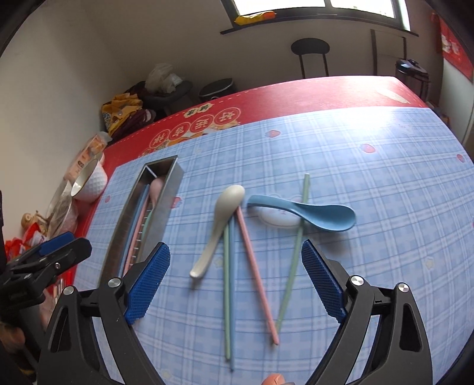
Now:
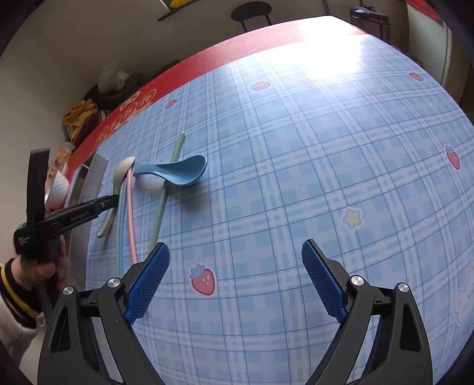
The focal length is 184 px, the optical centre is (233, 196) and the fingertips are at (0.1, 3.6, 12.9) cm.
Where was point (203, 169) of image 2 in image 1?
[351, 218]
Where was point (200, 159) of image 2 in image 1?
[345, 209]
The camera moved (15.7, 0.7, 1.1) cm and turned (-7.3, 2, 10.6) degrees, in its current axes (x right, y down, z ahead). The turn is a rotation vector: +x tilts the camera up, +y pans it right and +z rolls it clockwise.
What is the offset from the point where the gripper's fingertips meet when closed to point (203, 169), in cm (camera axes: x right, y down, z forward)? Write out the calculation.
Match in image 1: (351, 218)
Lens distortion: too large to triangulate
Estimated depth ≈ 16.6 cm
Right of the camera = (x - centre x) · depth / focal length = (203 - 233) · 16.6 / 184 = -2.7 cm
Down from the camera = (y - centre y) · depth / focal length = (169 - 196) · 16.6 / 184 = -2.4 cm
Offset = (right, down, depth) - fingertips = (-2.7, -2.4, 16.6) - (0.1, 3.6, 12.9) = (-2.8, -6.0, 3.7) cm
If I closed now, would that point be between the fingertips? no
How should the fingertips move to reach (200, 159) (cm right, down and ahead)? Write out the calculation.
Match in image 1: (345, 209)
Lens distortion: too large to triangulate
Estimated depth ≈ 17.7 cm
Right of the camera ≈ -3.3 cm
Down from the camera ≈ -3.7 cm
Offset = (right, down, depth) - fingertips = (-3.3, -3.7, 17.7) - (0.1, 3.6, 12.9) = (-3.4, -7.3, 4.8) cm
If I closed now, would that point be between the fingertips? no
